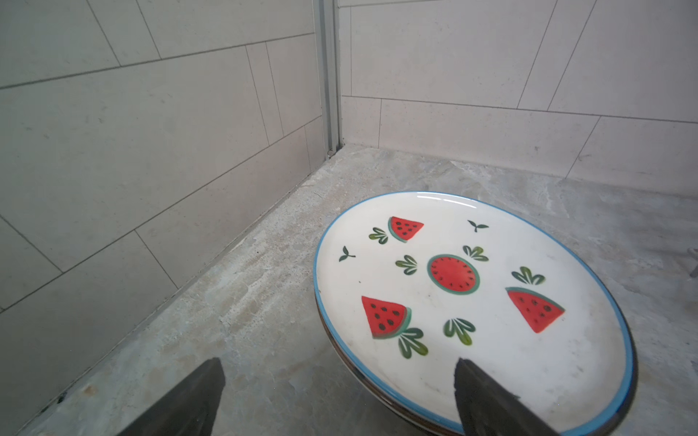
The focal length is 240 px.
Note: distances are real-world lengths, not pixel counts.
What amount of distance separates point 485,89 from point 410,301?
359 millimetres

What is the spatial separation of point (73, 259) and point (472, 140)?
0.529m

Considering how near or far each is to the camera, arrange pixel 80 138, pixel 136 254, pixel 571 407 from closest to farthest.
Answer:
1. pixel 571 407
2. pixel 80 138
3. pixel 136 254

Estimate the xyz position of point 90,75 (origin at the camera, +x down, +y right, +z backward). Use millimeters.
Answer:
(-118, -196, -194)

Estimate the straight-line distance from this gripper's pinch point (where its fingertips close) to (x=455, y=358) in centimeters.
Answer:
9.4

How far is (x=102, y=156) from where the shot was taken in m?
0.212

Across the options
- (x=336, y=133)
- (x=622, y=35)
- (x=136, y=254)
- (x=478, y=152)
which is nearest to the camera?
(x=136, y=254)

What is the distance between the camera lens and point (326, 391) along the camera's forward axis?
170 millimetres

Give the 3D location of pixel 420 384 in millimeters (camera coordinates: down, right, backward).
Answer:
(79, 46, -136)

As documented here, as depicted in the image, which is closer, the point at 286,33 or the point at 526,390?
the point at 526,390

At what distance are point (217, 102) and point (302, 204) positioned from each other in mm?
153

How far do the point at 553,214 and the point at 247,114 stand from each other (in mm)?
410

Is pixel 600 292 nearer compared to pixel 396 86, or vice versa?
pixel 600 292

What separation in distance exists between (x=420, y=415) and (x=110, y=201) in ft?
0.958

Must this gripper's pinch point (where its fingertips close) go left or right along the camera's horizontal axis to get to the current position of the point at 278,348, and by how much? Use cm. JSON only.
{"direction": "left", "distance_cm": 4.6}

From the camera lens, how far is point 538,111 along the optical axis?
0.356 m

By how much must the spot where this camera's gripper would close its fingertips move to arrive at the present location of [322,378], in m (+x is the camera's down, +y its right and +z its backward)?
(0.048, -0.009, -0.082)

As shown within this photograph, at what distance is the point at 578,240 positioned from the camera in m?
0.262

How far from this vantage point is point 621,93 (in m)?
0.310

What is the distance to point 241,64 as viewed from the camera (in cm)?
30.8

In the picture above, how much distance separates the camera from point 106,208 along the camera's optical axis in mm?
223

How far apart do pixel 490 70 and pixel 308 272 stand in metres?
0.378

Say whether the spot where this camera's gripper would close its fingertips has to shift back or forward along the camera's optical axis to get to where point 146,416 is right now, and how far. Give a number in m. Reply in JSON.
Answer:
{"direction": "back", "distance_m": 0.030}

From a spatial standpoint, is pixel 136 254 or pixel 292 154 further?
pixel 292 154

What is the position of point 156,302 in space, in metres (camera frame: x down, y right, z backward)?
(0.075, -0.209, -0.282)

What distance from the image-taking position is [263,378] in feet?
0.585

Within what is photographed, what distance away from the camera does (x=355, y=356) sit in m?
0.136
